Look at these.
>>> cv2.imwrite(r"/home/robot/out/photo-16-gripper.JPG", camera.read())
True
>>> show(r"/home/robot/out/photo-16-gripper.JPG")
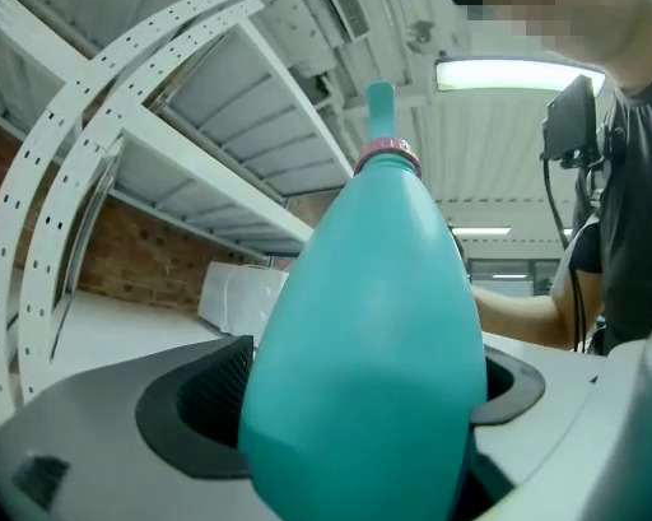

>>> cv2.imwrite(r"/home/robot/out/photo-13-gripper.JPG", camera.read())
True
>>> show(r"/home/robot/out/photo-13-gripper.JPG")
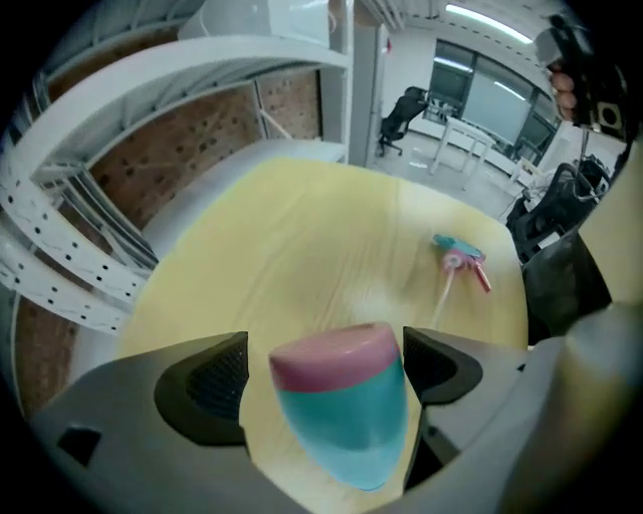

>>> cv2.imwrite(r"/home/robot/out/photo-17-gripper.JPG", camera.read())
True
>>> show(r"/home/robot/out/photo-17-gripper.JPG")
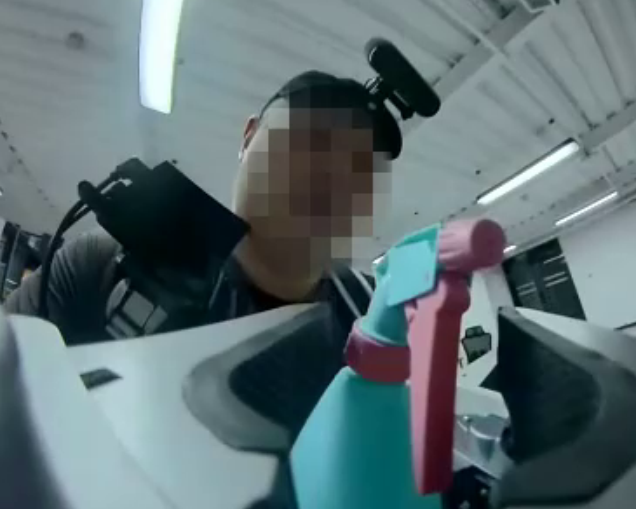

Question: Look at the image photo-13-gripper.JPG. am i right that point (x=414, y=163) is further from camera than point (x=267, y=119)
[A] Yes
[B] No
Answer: [A] Yes

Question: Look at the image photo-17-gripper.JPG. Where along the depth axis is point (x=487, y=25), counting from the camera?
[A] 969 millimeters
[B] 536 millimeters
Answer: [A] 969 millimeters

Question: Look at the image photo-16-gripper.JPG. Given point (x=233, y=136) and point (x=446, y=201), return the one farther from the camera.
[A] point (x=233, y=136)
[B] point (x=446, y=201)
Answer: [B] point (x=446, y=201)

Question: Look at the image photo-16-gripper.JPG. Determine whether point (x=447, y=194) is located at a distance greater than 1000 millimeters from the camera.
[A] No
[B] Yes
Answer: [B] Yes

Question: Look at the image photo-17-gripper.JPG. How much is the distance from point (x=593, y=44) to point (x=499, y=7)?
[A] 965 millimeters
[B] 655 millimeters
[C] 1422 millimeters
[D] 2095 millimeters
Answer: [A] 965 millimeters

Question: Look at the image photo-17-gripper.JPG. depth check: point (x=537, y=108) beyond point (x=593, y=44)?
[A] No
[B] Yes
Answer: [B] Yes

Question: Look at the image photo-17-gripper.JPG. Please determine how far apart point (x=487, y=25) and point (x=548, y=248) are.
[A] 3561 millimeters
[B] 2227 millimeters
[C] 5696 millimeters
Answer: [C] 5696 millimeters

